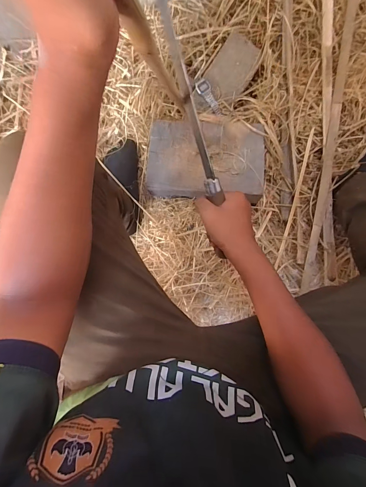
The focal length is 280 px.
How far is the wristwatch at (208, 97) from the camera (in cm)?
69.1
